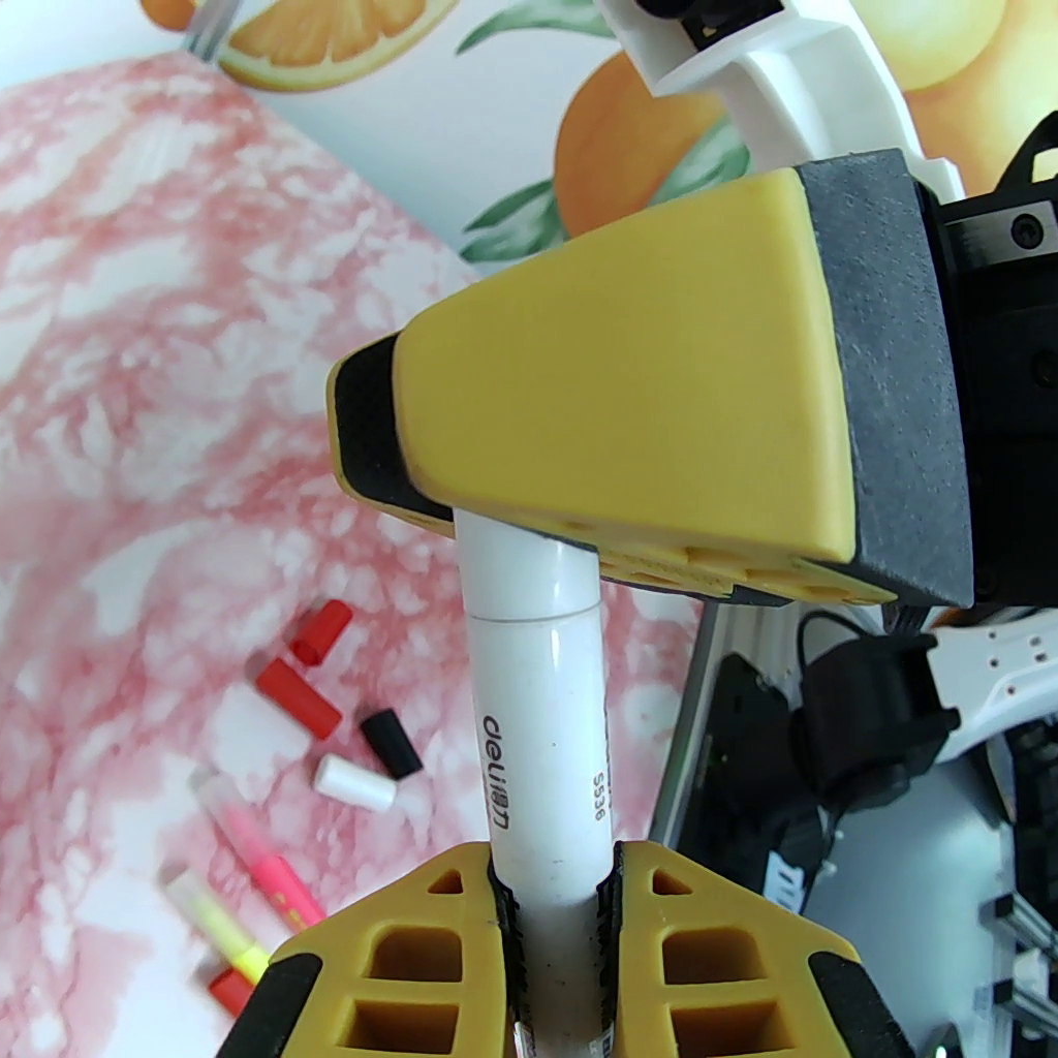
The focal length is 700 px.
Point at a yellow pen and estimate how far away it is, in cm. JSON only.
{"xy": [205, 912], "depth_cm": 19.4}
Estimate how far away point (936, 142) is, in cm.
41.3
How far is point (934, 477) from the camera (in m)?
0.067
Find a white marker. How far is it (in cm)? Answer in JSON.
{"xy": [531, 589], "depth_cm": 6.6}
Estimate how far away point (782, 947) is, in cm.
6.3
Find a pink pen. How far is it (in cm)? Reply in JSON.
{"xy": [274, 876], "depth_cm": 21.7}
